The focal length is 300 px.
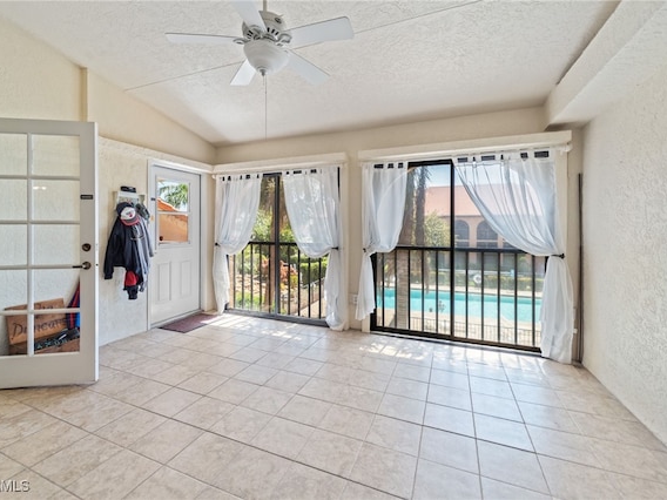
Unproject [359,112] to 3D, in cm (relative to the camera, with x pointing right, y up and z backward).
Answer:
(27, 146, -322)

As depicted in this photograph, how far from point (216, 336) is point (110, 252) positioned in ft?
4.59

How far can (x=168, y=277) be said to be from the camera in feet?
12.6

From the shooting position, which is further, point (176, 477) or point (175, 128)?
point (175, 128)

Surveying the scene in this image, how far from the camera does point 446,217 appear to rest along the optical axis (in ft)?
11.0

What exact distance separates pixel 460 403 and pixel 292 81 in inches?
120

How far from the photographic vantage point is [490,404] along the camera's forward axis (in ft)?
7.08

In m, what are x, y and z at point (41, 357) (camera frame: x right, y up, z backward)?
(-2.22, -0.82, -2.23)

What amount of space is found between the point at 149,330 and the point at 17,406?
1549 millimetres

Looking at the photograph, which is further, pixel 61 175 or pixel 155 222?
pixel 155 222

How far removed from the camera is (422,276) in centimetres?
351

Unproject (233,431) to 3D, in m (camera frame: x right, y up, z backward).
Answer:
(-0.61, -1.09, -1.81)

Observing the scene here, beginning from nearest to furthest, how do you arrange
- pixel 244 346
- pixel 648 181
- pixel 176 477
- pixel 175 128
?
1. pixel 176 477
2. pixel 648 181
3. pixel 244 346
4. pixel 175 128

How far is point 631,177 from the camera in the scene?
2.17 m

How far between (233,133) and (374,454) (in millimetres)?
3814

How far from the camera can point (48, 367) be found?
223cm

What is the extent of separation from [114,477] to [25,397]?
4.30 feet

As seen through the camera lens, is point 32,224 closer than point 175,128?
Yes

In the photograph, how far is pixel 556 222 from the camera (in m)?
2.85

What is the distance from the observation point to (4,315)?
2.20m

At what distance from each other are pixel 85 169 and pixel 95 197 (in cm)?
22

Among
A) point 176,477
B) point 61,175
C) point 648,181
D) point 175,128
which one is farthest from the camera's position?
point 175,128

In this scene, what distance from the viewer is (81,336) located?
7.50ft
